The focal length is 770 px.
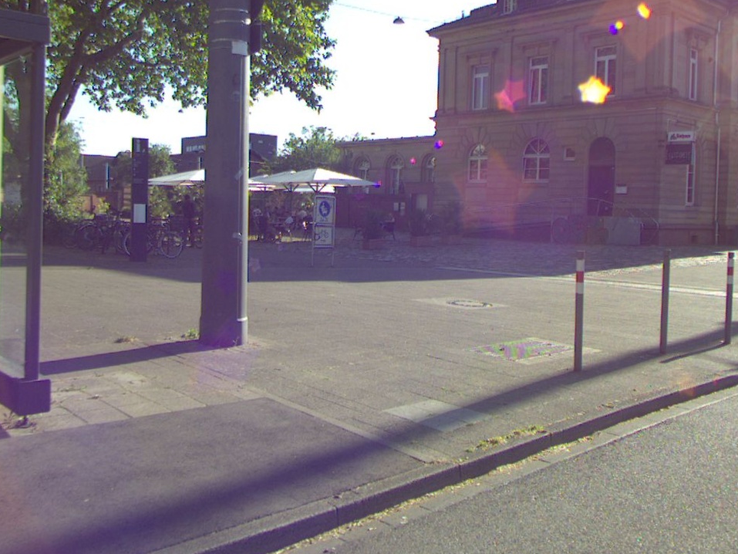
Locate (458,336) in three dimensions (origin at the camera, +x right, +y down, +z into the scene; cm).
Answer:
(98, 62, 867)

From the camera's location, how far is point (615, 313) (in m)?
11.7

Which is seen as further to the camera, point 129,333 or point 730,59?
point 730,59

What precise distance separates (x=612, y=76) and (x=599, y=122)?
2.10m

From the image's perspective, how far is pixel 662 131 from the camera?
31.6m

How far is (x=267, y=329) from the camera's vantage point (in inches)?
330

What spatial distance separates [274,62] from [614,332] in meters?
15.0

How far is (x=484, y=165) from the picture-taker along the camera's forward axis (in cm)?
3839

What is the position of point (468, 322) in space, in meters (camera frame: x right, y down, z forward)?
(1.23, 0.54, 9.80)

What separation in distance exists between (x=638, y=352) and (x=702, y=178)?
1140 inches

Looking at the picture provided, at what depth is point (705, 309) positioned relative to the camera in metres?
12.8

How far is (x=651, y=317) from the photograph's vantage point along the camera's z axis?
38.0 ft

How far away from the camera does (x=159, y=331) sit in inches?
310

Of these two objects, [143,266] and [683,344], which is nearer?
[683,344]

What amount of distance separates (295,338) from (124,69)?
924 inches

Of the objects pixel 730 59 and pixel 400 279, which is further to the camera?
pixel 730 59

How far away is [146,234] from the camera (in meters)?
17.1

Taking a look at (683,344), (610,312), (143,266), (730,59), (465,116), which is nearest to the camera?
(683,344)

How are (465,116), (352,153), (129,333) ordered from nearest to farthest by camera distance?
(129,333) < (465,116) < (352,153)

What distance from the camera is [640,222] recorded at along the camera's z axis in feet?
101

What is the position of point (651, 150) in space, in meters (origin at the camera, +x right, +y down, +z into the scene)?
(11.44, -5.01, 32.00)

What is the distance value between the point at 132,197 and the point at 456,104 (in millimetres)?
25308

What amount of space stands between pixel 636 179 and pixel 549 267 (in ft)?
44.7
